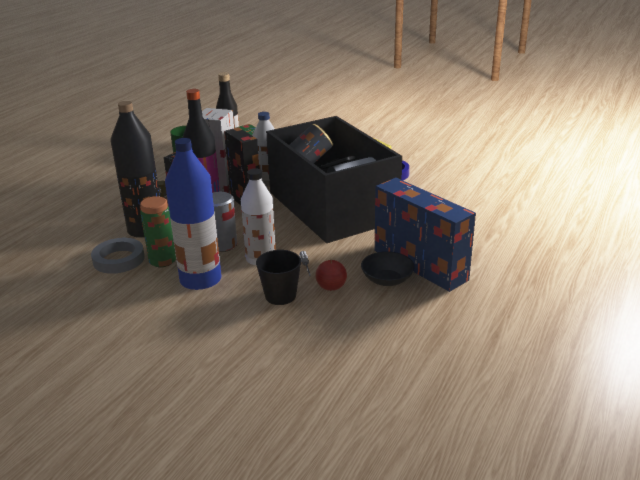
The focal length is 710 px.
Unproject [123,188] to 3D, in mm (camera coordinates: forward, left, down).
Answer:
(1607, 442, -116)

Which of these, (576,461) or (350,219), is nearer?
(576,461)

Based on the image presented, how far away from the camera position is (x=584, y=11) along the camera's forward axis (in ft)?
11.313

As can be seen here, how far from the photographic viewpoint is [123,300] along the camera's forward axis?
56.92 inches

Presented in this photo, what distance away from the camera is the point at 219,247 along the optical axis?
62.54 inches

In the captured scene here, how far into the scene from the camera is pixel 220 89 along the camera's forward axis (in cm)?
198.0

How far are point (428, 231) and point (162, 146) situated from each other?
3.327ft

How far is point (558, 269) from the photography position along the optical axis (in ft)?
4.947

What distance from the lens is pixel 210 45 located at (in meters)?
3.076

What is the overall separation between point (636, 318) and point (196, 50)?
221.5cm

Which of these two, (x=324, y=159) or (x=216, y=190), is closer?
(x=216, y=190)

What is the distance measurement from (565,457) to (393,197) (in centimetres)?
61.9

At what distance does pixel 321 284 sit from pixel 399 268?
182 millimetres

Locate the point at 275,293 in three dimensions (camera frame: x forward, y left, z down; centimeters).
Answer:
(140.0, 8.7, 10.5)

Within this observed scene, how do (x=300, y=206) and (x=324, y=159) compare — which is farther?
(x=324, y=159)

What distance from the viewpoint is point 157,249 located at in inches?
59.83

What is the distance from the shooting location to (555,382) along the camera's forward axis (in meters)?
1.209
